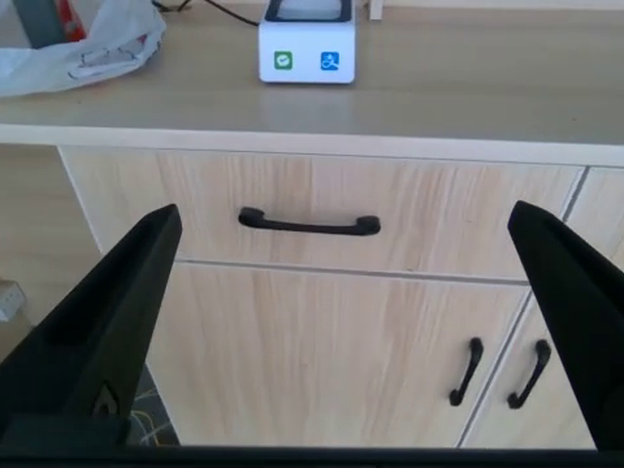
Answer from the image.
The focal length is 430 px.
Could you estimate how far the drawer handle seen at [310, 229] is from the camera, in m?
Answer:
That's 0.376 m.
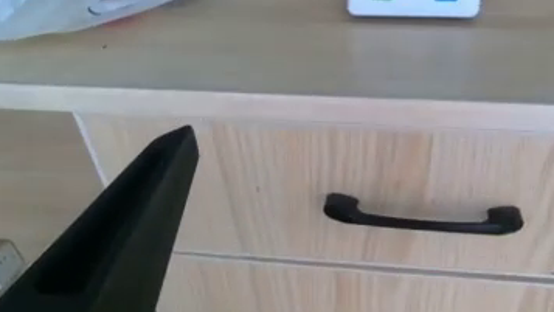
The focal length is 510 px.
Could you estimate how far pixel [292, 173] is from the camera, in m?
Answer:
That's 0.329 m.
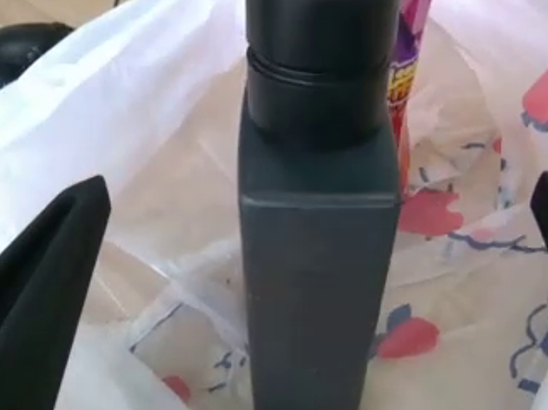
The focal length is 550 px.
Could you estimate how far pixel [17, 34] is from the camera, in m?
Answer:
That's 0.331 m.
